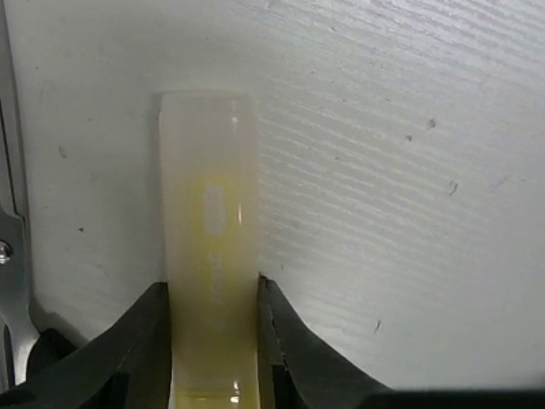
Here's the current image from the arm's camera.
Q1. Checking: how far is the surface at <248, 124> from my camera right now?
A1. approximately 13.4 cm

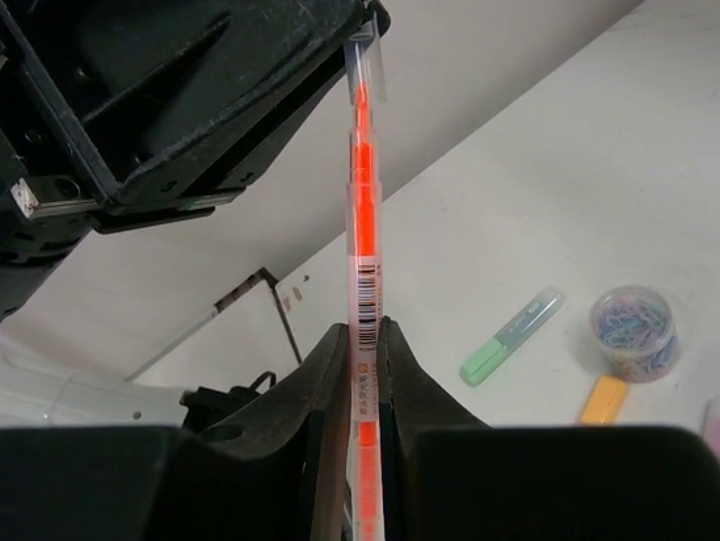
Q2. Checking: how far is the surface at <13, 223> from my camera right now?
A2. approximately 17.8 cm

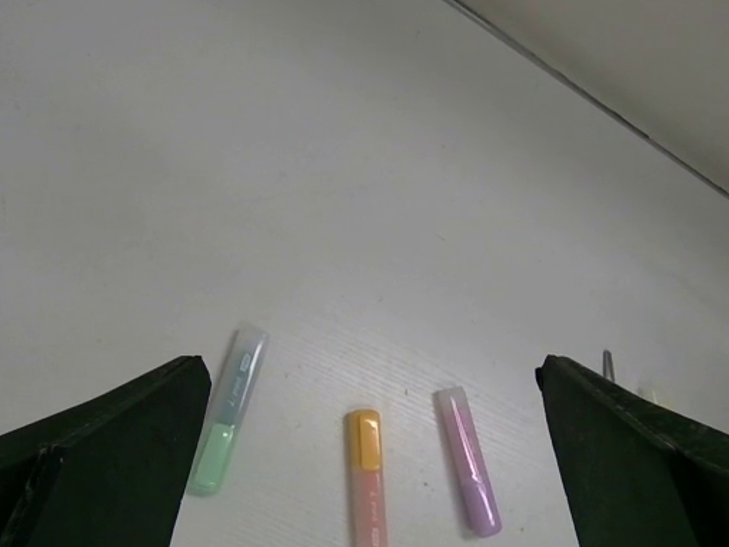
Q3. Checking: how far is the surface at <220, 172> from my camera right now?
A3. approximately 46.2 cm

